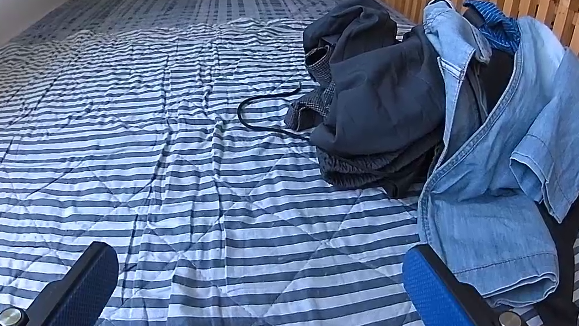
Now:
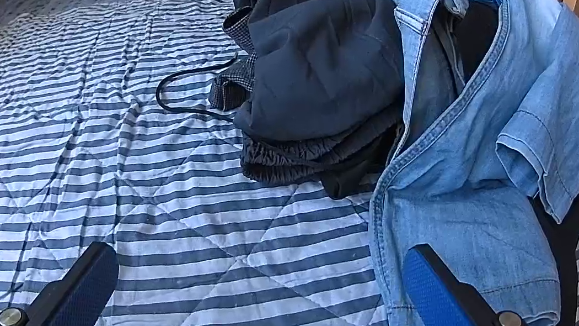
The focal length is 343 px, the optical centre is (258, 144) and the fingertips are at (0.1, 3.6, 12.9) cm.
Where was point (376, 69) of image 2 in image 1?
[425, 104]
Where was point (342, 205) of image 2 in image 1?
[396, 205]
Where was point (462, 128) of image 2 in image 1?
[485, 148]
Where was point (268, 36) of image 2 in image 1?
[347, 76]
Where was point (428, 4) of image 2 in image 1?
[464, 58]
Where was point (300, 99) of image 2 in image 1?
[372, 125]
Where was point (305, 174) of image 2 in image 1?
[369, 181]
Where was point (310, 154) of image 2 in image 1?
[374, 166]
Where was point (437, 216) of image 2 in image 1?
[466, 212]
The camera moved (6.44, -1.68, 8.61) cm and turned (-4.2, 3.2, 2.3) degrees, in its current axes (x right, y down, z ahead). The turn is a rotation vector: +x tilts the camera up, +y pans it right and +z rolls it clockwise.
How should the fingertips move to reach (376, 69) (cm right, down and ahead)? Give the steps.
In image 1: (425, 104)
Lens distortion: too large to triangulate
Estimated depth ≈ 24.7 cm
Right of the camera ≈ 9.1 cm
Down from the camera ≈ -5.8 cm
From the fingertips = (right, down, depth) - fingertips = (9.1, -5.8, 24.7) - (0.1, 3.6, 12.9) = (9.0, -9.4, 11.8) cm
Between the fingers? no
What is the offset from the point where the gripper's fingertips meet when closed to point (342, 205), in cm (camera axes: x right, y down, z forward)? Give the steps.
In image 1: (396, 205)
Lens distortion: too large to triangulate
Estimated depth ≈ 28.8 cm
Right of the camera ≈ 7.3 cm
Down from the camera ≈ 5.3 cm
From the fingertips = (right, down, depth) - fingertips = (7.3, 5.3, 28.8) - (0.1, 3.6, 12.9) = (7.2, 1.7, 15.9) cm
Between the fingers? no
